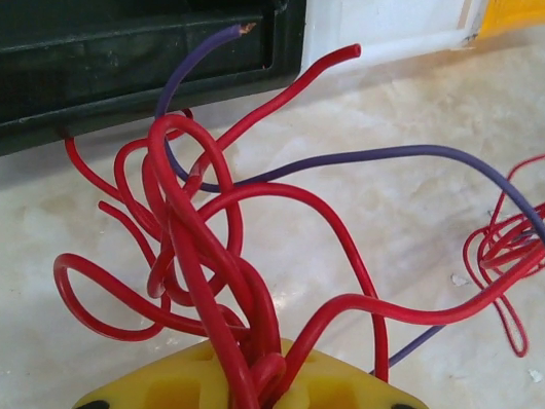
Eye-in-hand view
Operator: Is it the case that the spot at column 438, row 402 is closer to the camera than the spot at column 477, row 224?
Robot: yes
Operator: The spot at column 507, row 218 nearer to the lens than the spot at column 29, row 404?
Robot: no
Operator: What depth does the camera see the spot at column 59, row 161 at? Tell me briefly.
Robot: 13.3cm, roughly.
